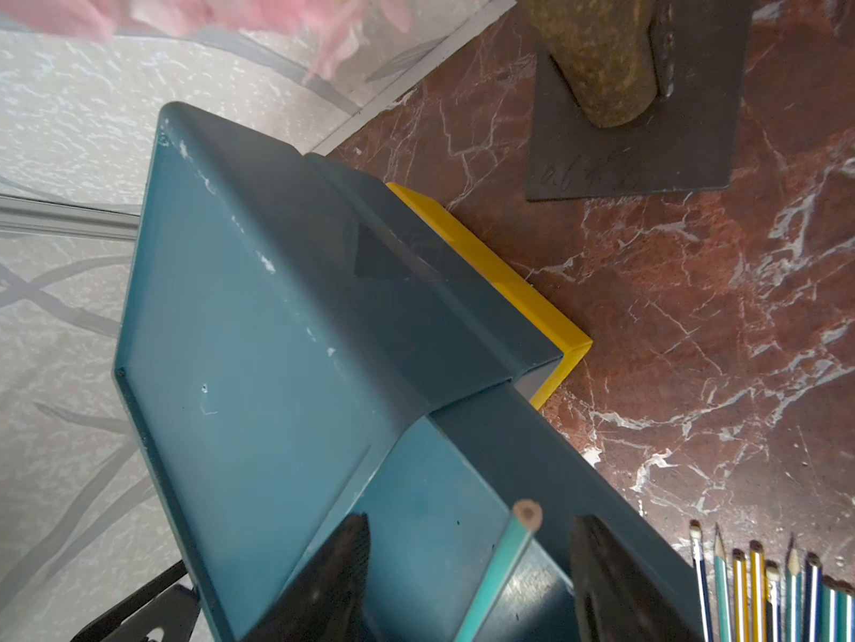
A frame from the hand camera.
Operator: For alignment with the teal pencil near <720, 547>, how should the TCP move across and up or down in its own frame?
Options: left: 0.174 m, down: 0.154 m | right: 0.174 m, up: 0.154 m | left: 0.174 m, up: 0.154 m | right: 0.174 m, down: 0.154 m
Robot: right: 0.174 m, down: 0.154 m
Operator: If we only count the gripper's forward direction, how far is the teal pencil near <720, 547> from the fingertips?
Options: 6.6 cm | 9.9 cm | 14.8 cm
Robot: 9.9 cm
